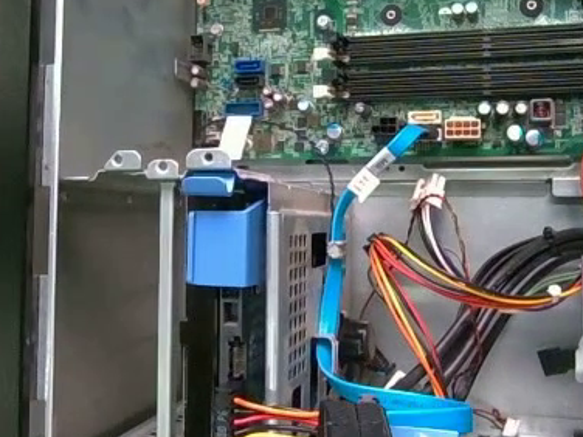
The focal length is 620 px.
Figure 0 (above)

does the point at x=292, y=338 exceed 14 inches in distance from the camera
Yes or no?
No

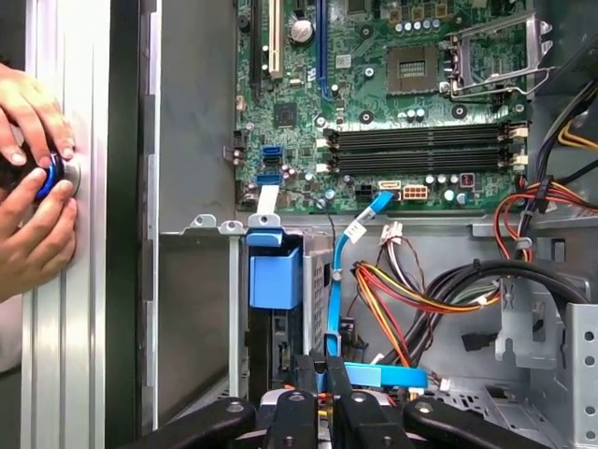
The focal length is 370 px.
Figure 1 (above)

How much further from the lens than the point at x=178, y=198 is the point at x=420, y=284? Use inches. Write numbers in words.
Two inches

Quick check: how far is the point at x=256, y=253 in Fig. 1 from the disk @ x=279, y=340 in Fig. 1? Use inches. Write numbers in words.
Two inches

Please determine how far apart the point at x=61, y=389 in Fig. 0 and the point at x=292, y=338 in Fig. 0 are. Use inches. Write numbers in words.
Four inches

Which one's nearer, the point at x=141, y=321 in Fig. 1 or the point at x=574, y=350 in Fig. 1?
The point at x=574, y=350 in Fig. 1

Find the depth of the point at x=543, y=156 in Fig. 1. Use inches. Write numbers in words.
Eleven inches

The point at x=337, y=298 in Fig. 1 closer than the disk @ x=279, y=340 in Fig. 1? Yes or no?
No

